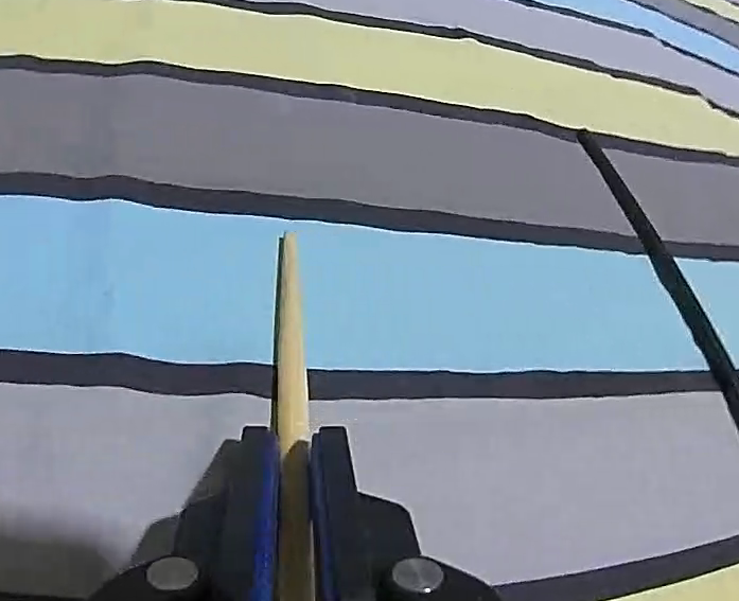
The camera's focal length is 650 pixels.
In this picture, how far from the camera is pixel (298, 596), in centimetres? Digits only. 10.5
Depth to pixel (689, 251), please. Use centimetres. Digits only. 21.0
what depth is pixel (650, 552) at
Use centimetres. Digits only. 13.9
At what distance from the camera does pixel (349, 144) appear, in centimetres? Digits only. 18.9
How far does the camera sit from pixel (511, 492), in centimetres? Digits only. 13.9
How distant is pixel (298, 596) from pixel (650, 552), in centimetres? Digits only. 8.8
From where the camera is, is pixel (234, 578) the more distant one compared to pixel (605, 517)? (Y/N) N
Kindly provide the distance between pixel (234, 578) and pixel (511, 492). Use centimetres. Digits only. 7.8
